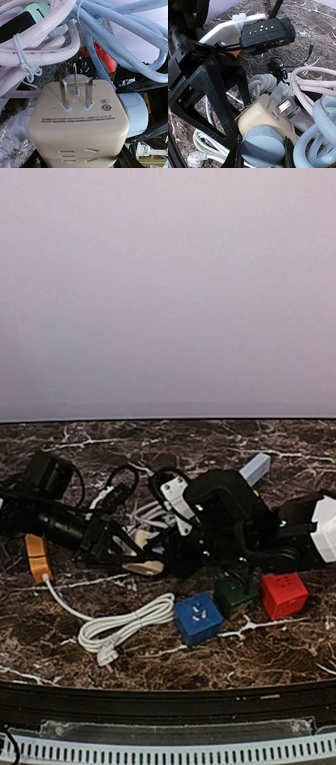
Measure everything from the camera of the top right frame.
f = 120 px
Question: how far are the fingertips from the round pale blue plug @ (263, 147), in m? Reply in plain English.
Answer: Distance from the fingertips to the round pale blue plug @ (263, 147): 0.015 m.

